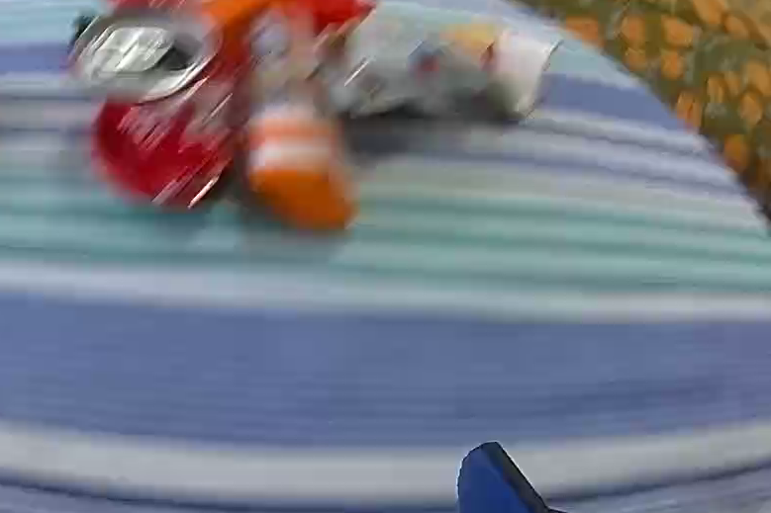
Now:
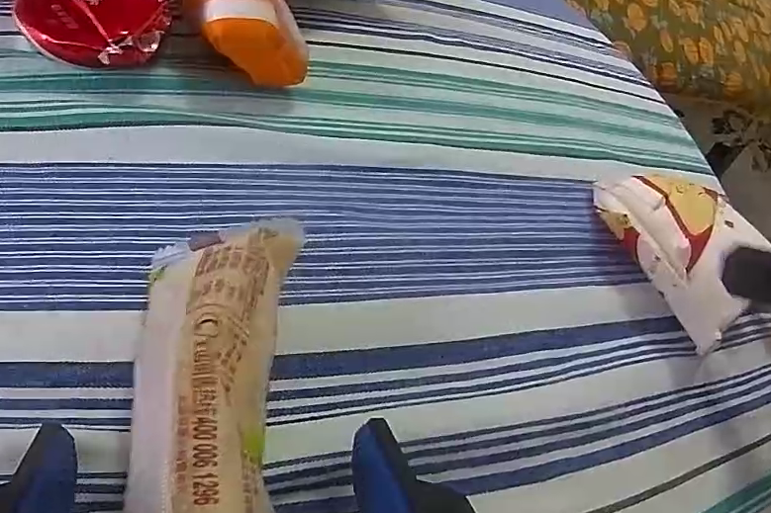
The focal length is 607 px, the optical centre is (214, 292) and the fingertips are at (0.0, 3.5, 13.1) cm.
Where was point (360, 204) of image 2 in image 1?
[389, 352]
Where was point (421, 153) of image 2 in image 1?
[468, 297]
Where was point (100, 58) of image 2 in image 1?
[156, 200]
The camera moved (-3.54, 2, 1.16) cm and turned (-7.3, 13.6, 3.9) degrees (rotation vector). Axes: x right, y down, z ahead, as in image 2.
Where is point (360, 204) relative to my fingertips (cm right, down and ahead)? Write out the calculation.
Match in image 1: (389, 352)
Lens distortion: small
Corrected for the turn = (389, 352) rotated by (7.3, -13.6, -3.9) degrees = (241, 267)
Parallax in x = 241 − 360 = -119 px
Pixels from centre = 241 − 214 = 27 px
Depth = (focal length × move right − pixels from centre × move ahead) ÷ parallax = (607 × (-3.54) − 27 × 1.16) ÷ (-119) = (-2148.78 − 31.32) ÷ (-119) = -2180.1 ÷ (-119) = 18.3 cm
Right of the camera ≈ 4.5 cm
Down from the camera ≈ -2.8 cm
Offset = (right, down, depth) − fingertips = (4.5, -2.8, 18.3) − (0.0, 3.5, 13.1) = (4.5, -6.3, 5.2) cm
If I closed now, would that point be between the fingertips? no
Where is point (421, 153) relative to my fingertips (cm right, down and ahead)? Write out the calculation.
Match in image 1: (468, 297)
Lens distortion: large, but it mostly cancels out here
Corrected for the turn = (468, 297) rotated by (7.3, -13.6, -3.9) degrees = (310, 210)
Parallax in x = 310 − 421 = -111 px
Pixels from centre = 310 − 214 = 96 px
Depth = (focal length × move right − pixels from centre × move ahead) ÷ parallax = (607 × (-3.54) − 96 × 1.16) ÷ (-111) = (-2148.78 − 111.36) ÷ (-111) = -2260.14 ÷ (-111) = 20.4 cm
Right of the camera ≈ 7.4 cm
Down from the camera ≈ -5.0 cm
Offset = (right, down, depth) − fingertips = (7.4, -5.0, 20.4) − (0.0, 3.5, 13.1) = (7.4, -8.5, 7.3) cm
If I closed now, would that point be between the fingertips? no
